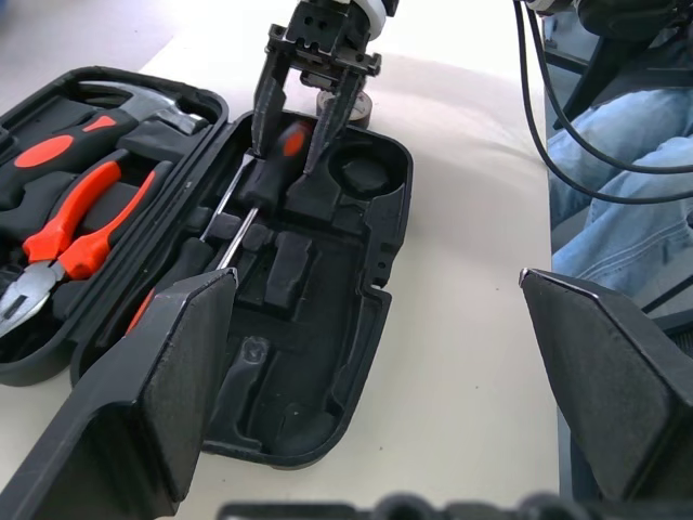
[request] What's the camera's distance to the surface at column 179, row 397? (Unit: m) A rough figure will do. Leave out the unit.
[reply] 0.07
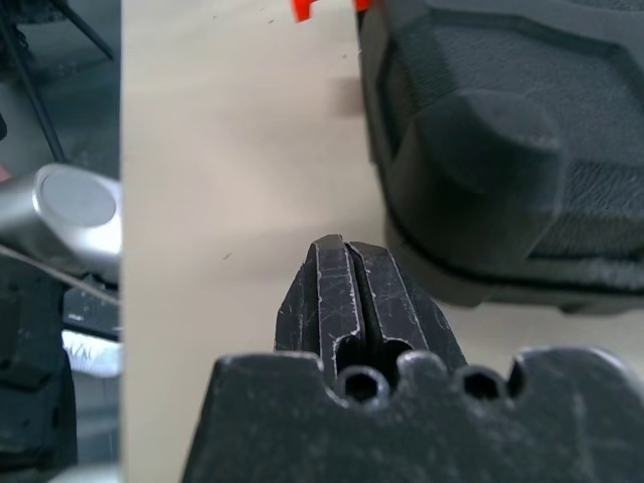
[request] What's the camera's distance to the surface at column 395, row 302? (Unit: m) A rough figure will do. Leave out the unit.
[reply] 0.07
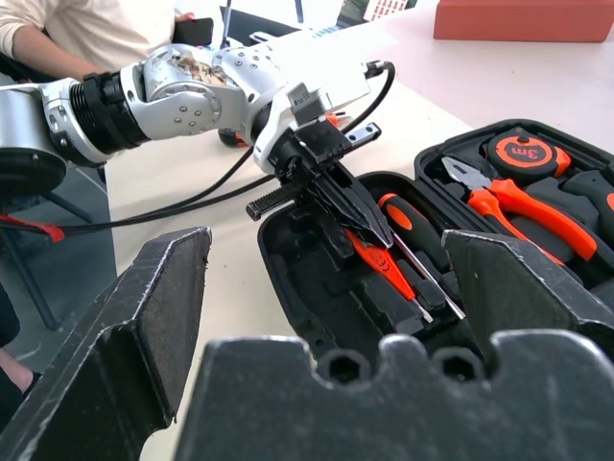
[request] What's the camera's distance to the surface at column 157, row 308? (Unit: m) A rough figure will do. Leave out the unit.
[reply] 0.06
